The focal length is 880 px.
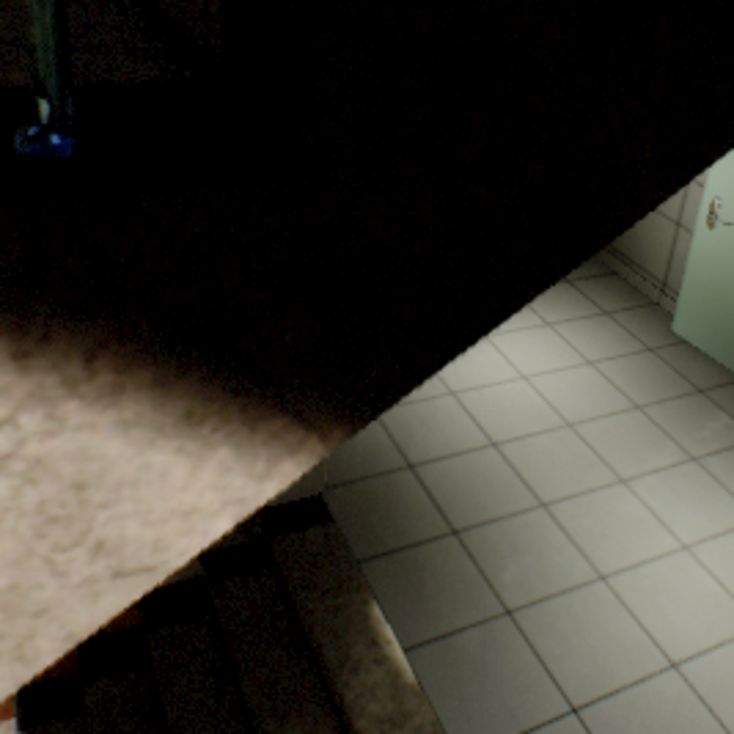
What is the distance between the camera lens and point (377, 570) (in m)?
4.13

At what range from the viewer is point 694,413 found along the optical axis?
519 cm

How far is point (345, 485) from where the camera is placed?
458cm

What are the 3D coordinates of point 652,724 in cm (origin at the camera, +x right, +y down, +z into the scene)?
(112, 133, 353)

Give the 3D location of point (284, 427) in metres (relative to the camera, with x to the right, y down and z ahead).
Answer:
(-0.06, 0.04, 0.67)

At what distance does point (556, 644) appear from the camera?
151 inches

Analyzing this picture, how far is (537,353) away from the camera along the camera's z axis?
566 cm

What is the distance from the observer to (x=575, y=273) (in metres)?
6.63

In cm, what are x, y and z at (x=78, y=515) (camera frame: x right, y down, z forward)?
(-19, 9, 64)

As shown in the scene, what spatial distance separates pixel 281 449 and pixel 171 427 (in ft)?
0.29

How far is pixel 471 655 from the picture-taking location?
378 cm

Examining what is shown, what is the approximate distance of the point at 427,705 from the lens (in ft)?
11.8

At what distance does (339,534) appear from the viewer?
4.30 metres
